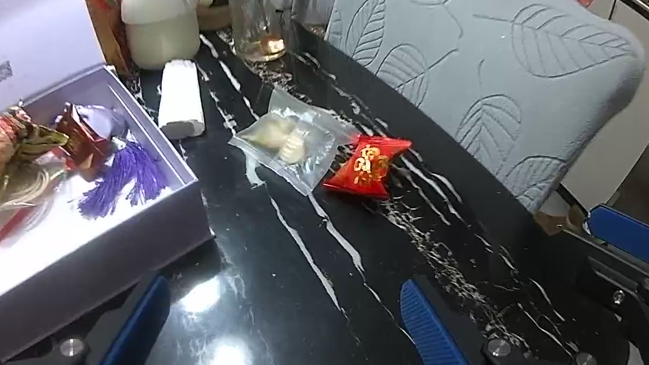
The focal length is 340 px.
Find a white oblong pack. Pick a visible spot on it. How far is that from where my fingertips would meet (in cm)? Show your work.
Where the fingertips would meet: pixel (280, 273), depth ≈ 13.1 cm
White oblong pack: pixel (181, 98), depth ≈ 33.2 cm
Forward = object depth − fingertip depth = 33.2 − 13.1 = 20.1 cm
Right of the fingertips ≈ -10.2 cm
Down from the fingertips ≈ -12.2 cm
Distance = √(forward² + right² + down²) = √(20.1² + (-10.2)² + (-12.2)²) = 25.6 cm
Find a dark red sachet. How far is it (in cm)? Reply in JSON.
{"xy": [83, 139], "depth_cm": 26.7}
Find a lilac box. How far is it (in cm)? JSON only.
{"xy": [150, 231], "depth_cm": 19.8}
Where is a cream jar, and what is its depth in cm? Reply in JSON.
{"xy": [161, 23], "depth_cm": 35.5}
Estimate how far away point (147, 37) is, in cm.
36.6
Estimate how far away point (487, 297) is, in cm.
20.8
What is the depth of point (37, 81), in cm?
27.6
